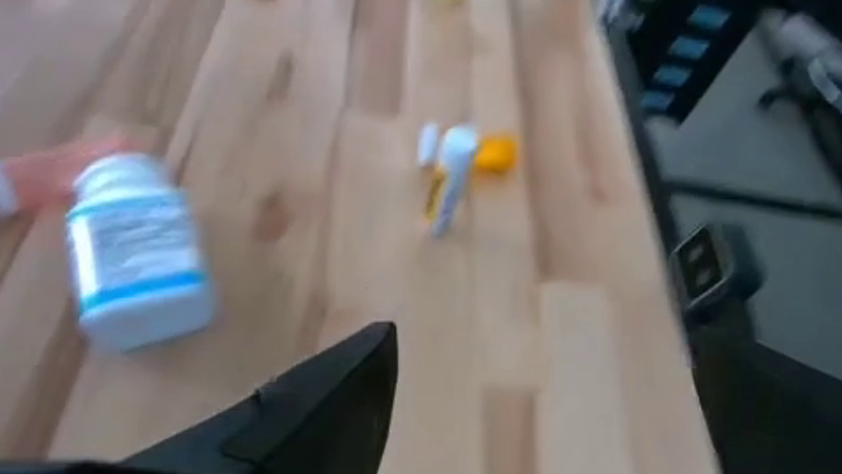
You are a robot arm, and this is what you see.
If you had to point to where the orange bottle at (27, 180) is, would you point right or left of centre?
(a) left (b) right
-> a
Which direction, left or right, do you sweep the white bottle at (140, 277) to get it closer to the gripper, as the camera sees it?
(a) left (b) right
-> b
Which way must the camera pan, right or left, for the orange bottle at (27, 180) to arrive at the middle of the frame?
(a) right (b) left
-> b
